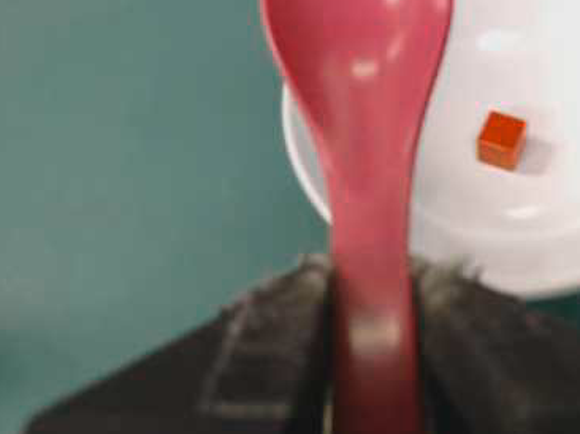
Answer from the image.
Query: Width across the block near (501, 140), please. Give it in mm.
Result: About 14 millimeters
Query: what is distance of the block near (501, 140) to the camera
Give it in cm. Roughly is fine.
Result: About 34 centimeters
